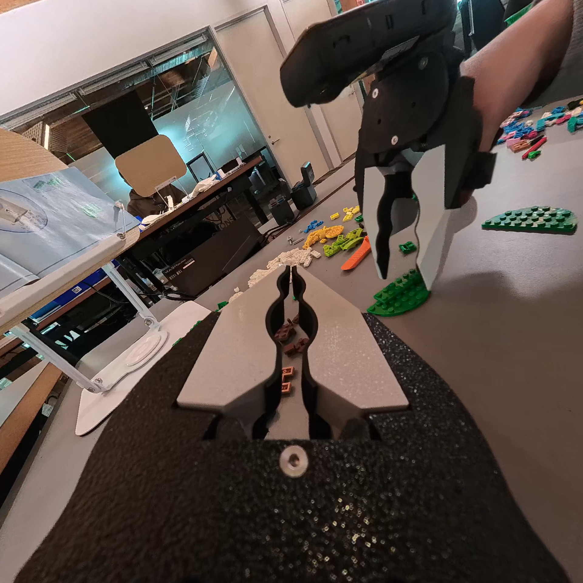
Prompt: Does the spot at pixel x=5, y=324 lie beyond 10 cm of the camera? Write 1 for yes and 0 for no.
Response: 1

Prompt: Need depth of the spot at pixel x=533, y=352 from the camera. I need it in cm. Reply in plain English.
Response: Its depth is about 14.0 cm.

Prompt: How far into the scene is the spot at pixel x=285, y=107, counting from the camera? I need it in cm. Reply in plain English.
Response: It's 396.0 cm away.

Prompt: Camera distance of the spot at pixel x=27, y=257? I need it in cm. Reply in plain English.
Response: The camera is 29.8 cm from the spot at pixel x=27, y=257.

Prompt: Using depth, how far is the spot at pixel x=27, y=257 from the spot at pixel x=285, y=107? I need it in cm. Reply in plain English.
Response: They're about 469.5 cm apart.

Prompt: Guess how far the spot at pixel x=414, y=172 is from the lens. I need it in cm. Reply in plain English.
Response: Somewhere near 17.7 cm.

